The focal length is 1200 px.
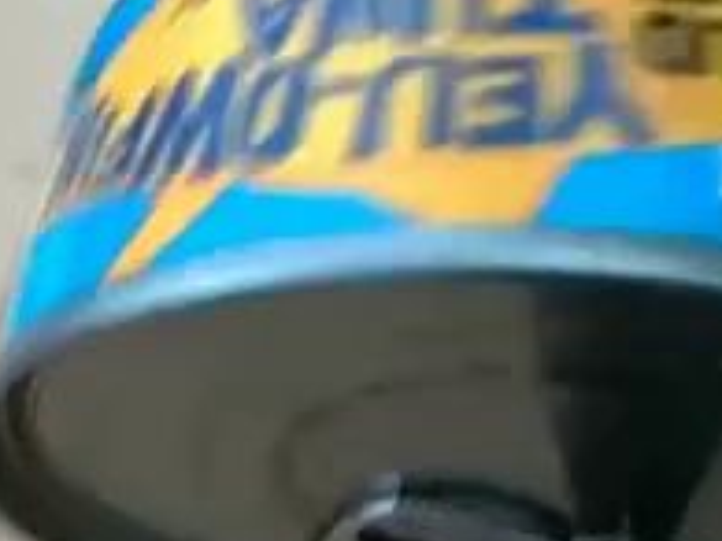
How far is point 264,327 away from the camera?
72 mm

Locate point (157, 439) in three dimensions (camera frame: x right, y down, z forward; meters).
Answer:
(-0.014, 0.012, 0.086)

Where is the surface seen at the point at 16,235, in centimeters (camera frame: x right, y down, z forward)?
(-4.5, -0.4, 16.8)

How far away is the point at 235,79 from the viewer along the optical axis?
0.07 m

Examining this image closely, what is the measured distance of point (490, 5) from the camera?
0.07m

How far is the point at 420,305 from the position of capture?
0.222ft

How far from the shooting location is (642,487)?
9.0 cm

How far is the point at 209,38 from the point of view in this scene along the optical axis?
0.07m

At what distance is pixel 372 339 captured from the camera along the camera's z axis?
0.236 ft

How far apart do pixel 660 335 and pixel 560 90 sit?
0.02 metres

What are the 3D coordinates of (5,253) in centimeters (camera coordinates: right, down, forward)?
(-4.6, -0.2, 16.6)

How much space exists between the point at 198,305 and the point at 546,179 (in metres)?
0.02

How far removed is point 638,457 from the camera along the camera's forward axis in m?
0.09

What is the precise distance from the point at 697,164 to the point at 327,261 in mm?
19

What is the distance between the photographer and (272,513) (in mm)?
98
